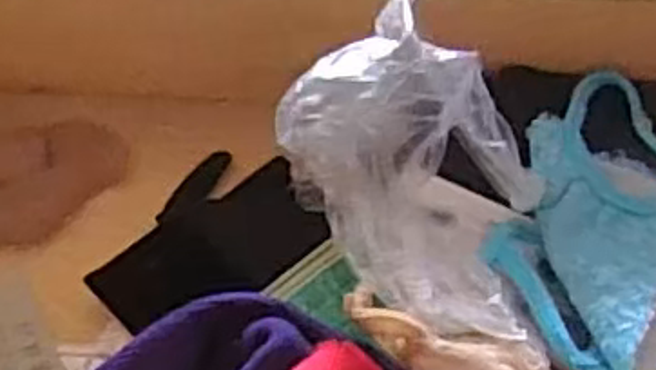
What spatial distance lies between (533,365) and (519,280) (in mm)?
44

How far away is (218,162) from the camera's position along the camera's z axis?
0.580 metres

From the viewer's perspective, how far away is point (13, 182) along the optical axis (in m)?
0.575

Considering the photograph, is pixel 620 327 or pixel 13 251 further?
pixel 13 251

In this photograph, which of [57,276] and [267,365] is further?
[57,276]

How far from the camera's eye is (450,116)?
0.487 m

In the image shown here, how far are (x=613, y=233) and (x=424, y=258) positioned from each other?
8.9 centimetres

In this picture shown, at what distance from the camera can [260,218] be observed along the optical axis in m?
0.552

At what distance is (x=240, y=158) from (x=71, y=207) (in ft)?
0.298

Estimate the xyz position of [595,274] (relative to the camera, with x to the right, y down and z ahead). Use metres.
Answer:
(0.120, 0.040, 0.480)

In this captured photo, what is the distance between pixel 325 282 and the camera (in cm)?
50.4

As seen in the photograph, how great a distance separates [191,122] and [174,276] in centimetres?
10.6

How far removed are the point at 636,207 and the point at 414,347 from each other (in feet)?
0.455

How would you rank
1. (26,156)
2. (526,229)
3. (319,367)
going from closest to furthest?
1. (319,367)
2. (526,229)
3. (26,156)

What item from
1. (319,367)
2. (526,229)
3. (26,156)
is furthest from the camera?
(26,156)

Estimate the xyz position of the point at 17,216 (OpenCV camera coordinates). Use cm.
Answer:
(-16.0, 1.7, 56.7)

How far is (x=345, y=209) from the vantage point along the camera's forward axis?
502mm

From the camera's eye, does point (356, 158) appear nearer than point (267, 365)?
No

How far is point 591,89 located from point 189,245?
220 millimetres

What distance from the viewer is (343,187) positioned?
0.508m

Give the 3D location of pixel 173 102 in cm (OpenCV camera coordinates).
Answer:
(-8.6, -4.6, 61.0)

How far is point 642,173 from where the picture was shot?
1.699 feet

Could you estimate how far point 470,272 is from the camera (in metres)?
0.490
